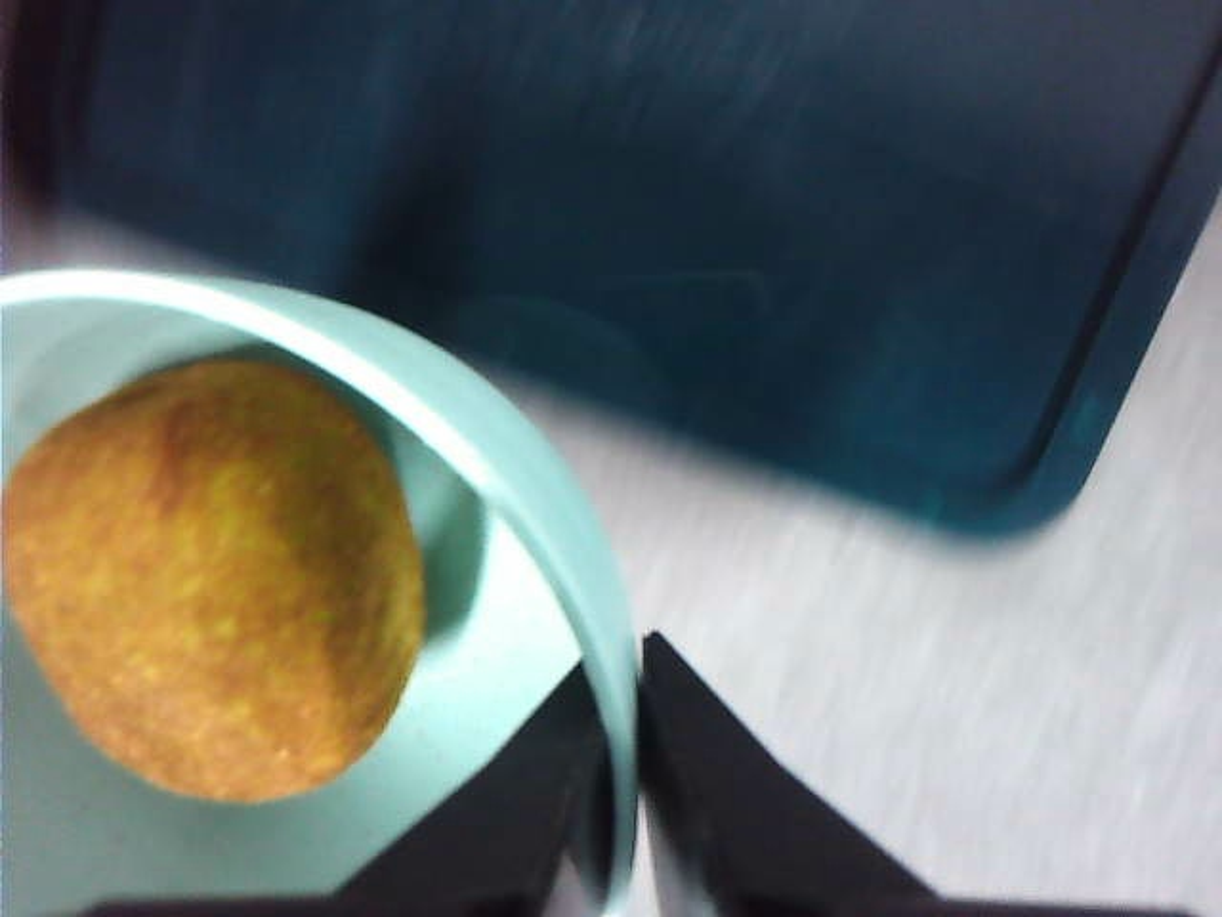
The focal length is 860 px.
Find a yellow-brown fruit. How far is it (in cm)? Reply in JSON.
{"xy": [212, 575], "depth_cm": 10.4}
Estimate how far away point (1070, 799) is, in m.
0.223
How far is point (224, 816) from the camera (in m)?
0.143
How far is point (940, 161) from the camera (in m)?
0.193
